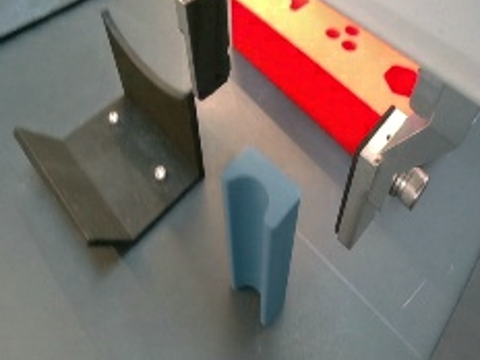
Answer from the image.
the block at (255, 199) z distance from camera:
18 centimeters
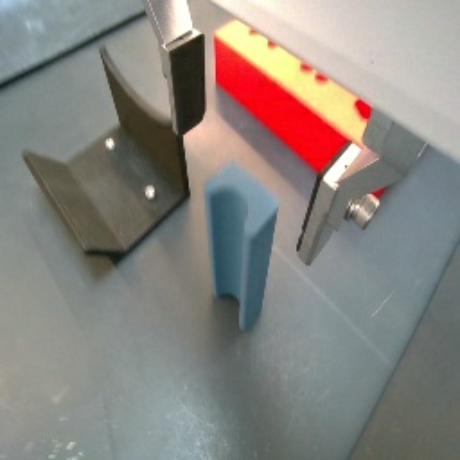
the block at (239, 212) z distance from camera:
17 centimeters
